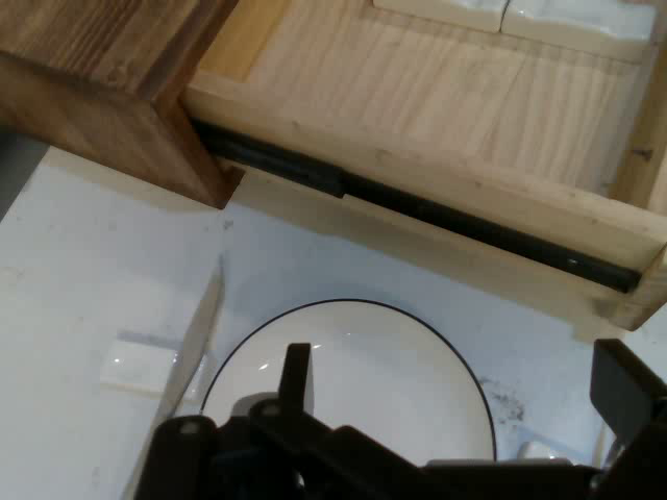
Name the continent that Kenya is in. Africa
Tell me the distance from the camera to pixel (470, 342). 42 centimetres
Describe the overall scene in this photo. An open wooden drawer extends over a scuffed white surface. Below it are a round white plate with a dark rim and a slim utensil propped on a small white rest. Black gripper parts show along the bottom edge.
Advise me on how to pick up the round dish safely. Grip it gently by the rim and keep it level while lifting, taking care not to bump the drawer above.
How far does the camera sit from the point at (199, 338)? 45 centimetres
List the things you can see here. There is an open wooden drawer with a black slide rail, white ceramic-looking pieces, a dark-rimmed white plate, a slim utensil and parts of a black gripper.
